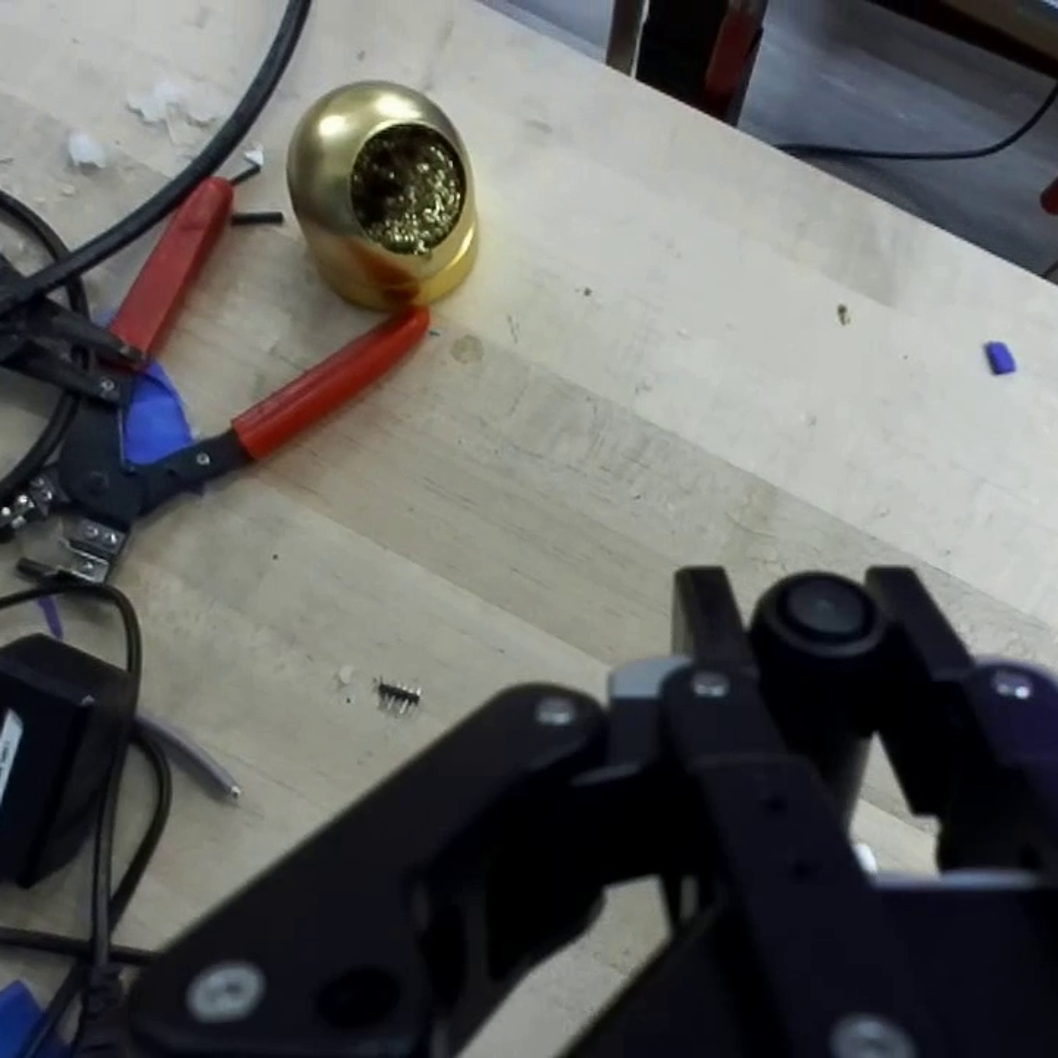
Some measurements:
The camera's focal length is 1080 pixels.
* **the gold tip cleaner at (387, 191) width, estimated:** 7 cm
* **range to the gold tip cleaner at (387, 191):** 38 cm
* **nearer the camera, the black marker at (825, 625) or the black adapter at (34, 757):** the black marker
